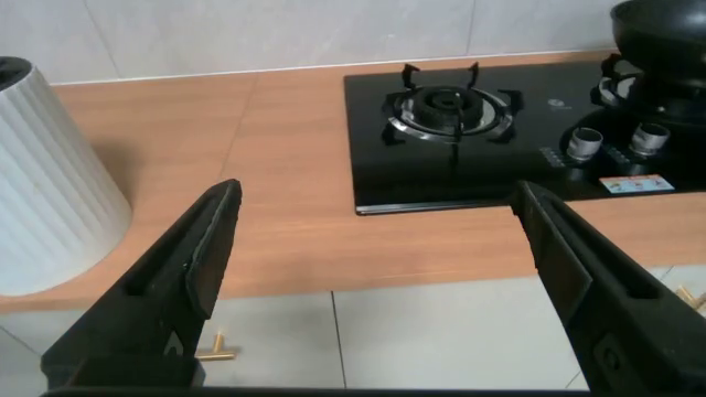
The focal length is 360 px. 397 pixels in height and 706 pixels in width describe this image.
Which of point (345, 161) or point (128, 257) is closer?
point (128, 257)

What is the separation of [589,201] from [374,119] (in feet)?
1.136

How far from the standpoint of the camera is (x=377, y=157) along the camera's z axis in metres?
0.544

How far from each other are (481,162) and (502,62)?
429 mm

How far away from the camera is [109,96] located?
0.737 m

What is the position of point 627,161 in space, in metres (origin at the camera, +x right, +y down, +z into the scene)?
(0.404, -0.052, 0.529)

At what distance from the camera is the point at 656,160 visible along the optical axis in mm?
527

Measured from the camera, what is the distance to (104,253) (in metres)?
0.411

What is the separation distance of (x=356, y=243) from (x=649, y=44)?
540mm

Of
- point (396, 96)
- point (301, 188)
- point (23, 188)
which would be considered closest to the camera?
point (23, 188)

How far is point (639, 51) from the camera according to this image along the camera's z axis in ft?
1.859

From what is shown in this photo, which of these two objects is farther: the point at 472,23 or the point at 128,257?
the point at 472,23

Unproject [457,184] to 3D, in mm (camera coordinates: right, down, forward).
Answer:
(144, -17, 498)

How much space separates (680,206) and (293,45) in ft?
2.476

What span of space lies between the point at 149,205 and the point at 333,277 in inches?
10.83

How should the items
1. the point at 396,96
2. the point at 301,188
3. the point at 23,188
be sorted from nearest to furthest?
1. the point at 23,188
2. the point at 301,188
3. the point at 396,96

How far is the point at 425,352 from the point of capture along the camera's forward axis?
1.819 ft

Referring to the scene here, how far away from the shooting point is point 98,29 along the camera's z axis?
78.7 centimetres

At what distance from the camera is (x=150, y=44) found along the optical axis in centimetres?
81.4

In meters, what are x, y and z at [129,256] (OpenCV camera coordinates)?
(-0.256, 0.069, 0.412)

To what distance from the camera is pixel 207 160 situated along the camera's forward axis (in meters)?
0.556

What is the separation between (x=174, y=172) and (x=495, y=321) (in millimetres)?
503

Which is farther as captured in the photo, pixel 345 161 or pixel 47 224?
pixel 345 161
